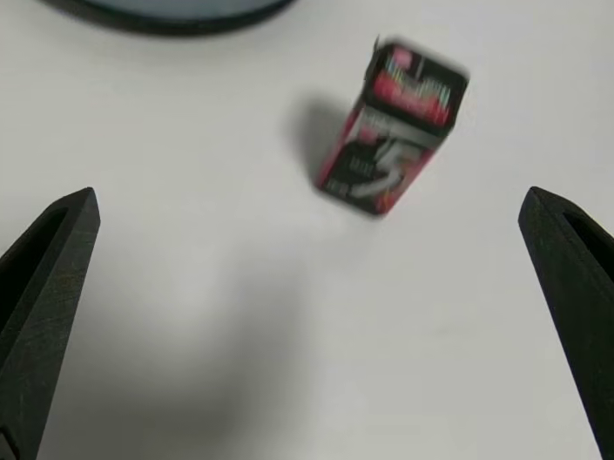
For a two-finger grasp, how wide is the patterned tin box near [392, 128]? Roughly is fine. Something like 4 cm.
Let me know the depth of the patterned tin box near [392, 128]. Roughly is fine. Depth: 24 cm.
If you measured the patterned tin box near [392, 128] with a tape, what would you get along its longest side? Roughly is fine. Estimated 8 cm.
